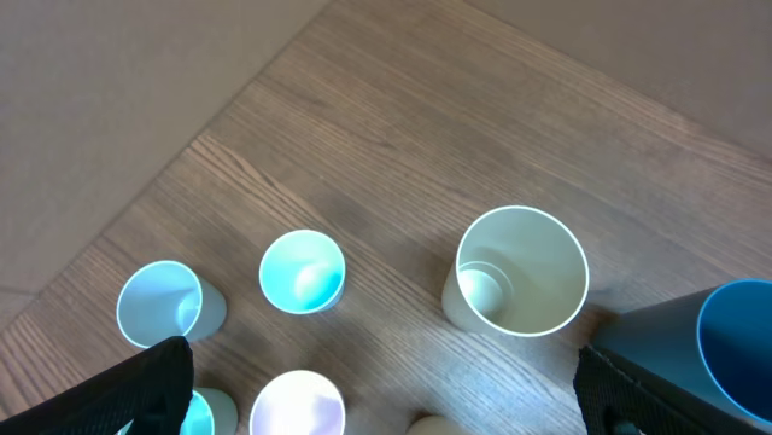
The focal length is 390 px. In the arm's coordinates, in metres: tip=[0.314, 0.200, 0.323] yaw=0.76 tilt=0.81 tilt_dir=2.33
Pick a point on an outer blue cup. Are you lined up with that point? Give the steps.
Outer blue cup: at (695, 338)
Going straight down, the gripper lands at: (385, 360)
Offset right in the image ≈ 0.208 m
Offset up in the image ≈ 0.014 m
Image right, in the arm's axes = (cos(yaw), sin(yaw)) = (cos(0.76), sin(0.76)) = (0.725, 0.689)
Image up, in the arm's axes = (-sin(yaw), cos(yaw)) = (-0.689, 0.725)
Move = offset right × image right + offset up × image up = 0.208 × (0.725, 0.689) + 0.014 × (-0.689, 0.725) = (0.141, 0.153) m
Target = tip + move = (0.314, 0.200) + (0.141, 0.153) = (0.455, 0.353) m
Length of the move = √(0.141² + 0.153²) = 0.208 m
Lined up (within 0.02 m)? 0.208 ≥ 0.02, so no
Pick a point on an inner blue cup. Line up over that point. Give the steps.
Inner blue cup: at (304, 264)
Going straight down, the gripper lands at: (385, 360)
Offset right in the image ≈ -0.087 m
Offset up in the image ≈ 0.096 m
Image right, in the arm's axes = (cos(yaw), sin(yaw)) = (cos(0.76), sin(0.76)) = (0.725, 0.689)
Image up, in the arm's axes = (-sin(yaw), cos(yaw)) = (-0.689, 0.725)
Move = offset right × image right + offset up × image up = -0.087 × (0.725, 0.689) + 0.096 × (-0.689, 0.725) = (-0.129, 0.010) m
Target = tip + move = (0.314, 0.200) + (-0.129, 0.010) = (0.185, 0.210) m
Length of the move = √((-0.129)² + 0.010²) = 0.129 m
Lined up to begin with (within 0.02 m)? 0.129 ≥ 0.02, so no
